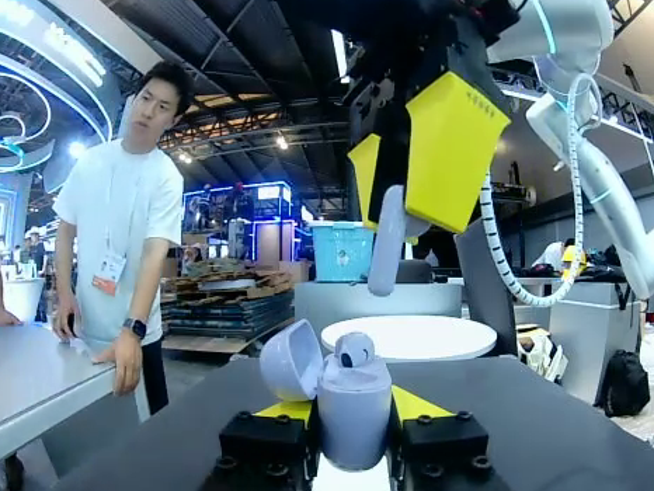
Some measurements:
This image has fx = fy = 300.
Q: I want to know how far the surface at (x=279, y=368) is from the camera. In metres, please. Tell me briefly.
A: Roughly 0.091 m from the viewpoint.
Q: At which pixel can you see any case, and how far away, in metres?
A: (x=354, y=417), 0.081 m
